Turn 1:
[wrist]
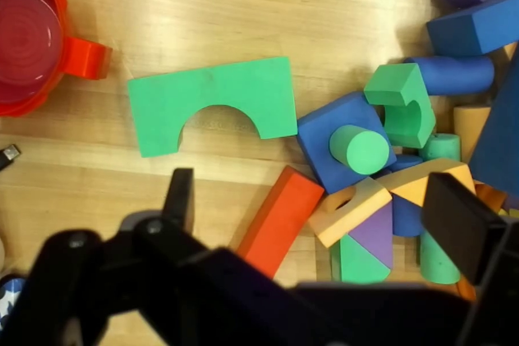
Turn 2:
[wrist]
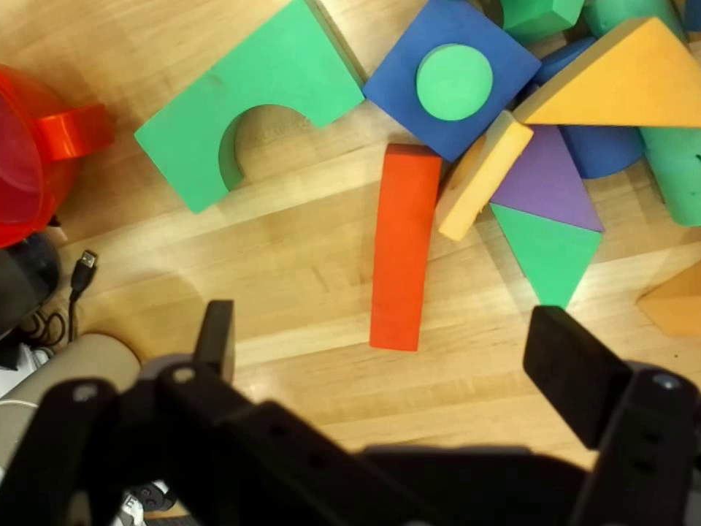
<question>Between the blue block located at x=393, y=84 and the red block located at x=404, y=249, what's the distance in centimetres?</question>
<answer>11.2 cm</answer>
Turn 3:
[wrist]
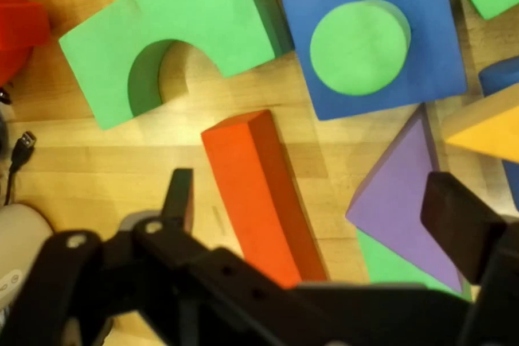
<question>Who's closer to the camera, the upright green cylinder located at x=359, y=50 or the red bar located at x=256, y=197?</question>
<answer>the upright green cylinder</answer>
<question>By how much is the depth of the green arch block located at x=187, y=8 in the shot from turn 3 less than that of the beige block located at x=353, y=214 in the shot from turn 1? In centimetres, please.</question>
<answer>12.9 cm</answer>
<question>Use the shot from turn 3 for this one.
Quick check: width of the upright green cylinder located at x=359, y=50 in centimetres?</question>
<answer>3.9 cm</answer>
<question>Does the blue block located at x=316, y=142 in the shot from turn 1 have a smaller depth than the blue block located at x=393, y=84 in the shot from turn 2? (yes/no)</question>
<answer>no</answer>
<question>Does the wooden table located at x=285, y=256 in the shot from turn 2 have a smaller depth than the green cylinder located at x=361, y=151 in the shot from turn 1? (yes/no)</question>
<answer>no</answer>
